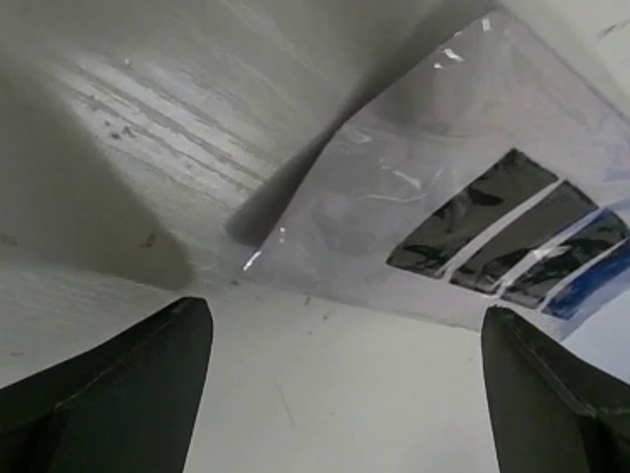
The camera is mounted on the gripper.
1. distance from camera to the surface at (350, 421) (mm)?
244 millimeters
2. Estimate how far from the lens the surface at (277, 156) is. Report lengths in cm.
13.5 centimeters
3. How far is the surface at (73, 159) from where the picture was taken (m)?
0.118 meters
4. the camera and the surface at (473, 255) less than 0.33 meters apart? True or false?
True
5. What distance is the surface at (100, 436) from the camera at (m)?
0.094 meters
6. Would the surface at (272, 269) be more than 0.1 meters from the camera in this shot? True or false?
True
